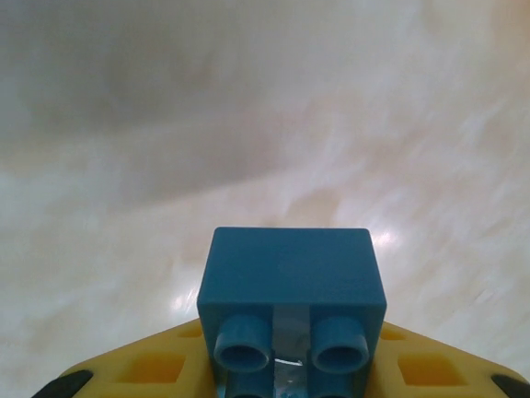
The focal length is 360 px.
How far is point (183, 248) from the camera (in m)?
0.159
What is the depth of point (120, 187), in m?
0.144
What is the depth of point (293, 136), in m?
0.155
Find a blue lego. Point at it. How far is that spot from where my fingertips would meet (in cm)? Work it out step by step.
Where the fingertips would meet: at (291, 335), depth ≈ 9.4 cm
Blue lego: at (291, 303), depth ≈ 6.2 cm
Forward = object depth - fingertip depth = 6.2 - 9.4 = -3.2 cm
Right of the fingertips ≈ 0.0 cm
Down from the fingertips ≈ -1.7 cm
Total distance = sqrt(forward^2 + right^2 + down^2) = sqrt((-3.2)^2 + 0.0^2 + (-1.7)^2) = 3.6 cm
